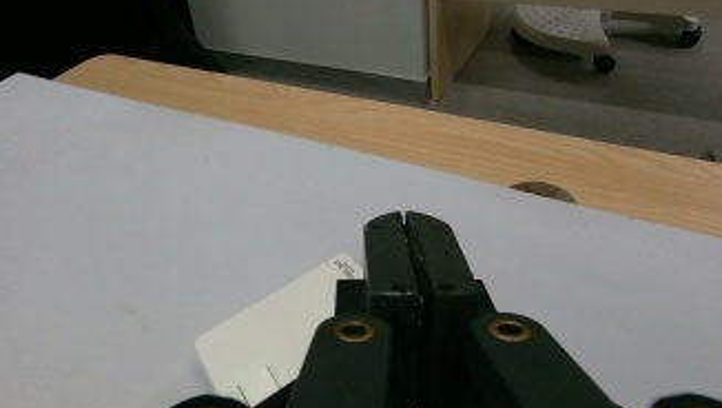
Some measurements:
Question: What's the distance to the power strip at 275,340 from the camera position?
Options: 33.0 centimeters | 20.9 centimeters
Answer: 20.9 centimeters

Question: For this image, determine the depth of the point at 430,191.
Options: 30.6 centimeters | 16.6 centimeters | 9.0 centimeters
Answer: 30.6 centimeters

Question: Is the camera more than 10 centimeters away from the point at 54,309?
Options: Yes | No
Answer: Yes

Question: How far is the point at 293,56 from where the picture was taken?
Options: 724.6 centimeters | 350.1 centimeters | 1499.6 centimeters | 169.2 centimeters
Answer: 169.2 centimeters

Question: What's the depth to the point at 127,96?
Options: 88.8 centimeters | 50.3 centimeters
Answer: 50.3 centimeters

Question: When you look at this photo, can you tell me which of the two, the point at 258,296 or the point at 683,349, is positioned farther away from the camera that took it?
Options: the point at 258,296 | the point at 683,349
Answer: the point at 258,296

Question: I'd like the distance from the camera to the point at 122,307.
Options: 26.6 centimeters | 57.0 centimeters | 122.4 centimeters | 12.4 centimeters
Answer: 26.6 centimeters

